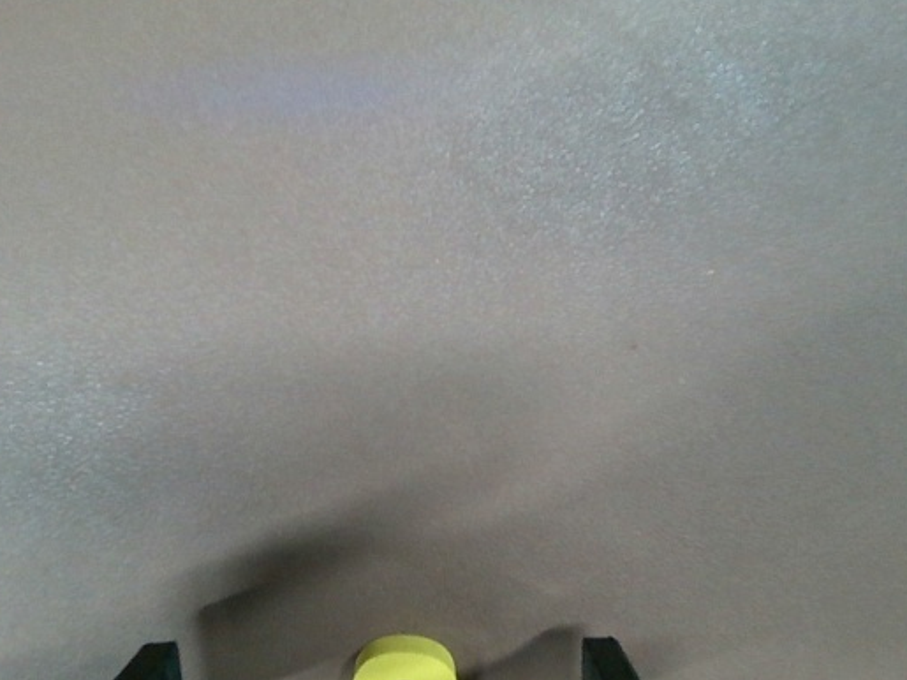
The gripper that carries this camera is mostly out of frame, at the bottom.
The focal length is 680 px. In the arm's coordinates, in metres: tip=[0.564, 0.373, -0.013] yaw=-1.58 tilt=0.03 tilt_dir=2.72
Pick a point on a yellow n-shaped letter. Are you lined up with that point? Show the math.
Yellow n-shaped letter: at (405, 661)
Spot straight below the gripper: (383, 649)
Gap right in the picture ≈ 0.006 m
Gap up in the picture ≈ 0.006 m
Picture right, in the arm's axes = (cos(yaw), sin(yaw)) = (cos(-1.58), sin(-1.58)) = (-0.009, -1.000)
Picture up, in the arm's axes = (-sin(yaw), cos(yaw)) = (1.000, -0.009)
Move = gap right × picture right + gap up × picture up = 0.006 × (-0.009, -1.000) + 0.006 × (1.000, -0.009) = (0.006, -0.006) m
New position = tip + move = (0.564, 0.373) + (0.006, -0.006) = (0.570, 0.367) m
Length of the move = √(0.006² + (-0.006)²) = 0.008 m
Lined up (within 0.02 m)? 0.008 < 0.02, so yes
